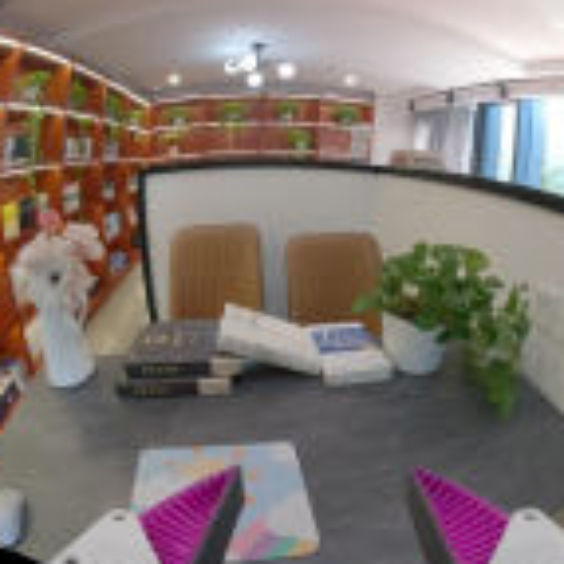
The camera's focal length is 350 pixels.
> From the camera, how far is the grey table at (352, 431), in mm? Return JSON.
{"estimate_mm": 529}
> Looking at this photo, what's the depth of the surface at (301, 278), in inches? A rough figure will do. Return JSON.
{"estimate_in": 51}
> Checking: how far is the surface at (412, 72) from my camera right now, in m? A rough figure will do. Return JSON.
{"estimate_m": 2.96}
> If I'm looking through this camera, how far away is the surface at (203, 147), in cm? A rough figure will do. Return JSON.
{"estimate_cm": 444}
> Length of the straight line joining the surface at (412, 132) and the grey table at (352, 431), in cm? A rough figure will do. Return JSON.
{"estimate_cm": 478}
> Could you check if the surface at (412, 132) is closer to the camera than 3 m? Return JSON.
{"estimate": false}
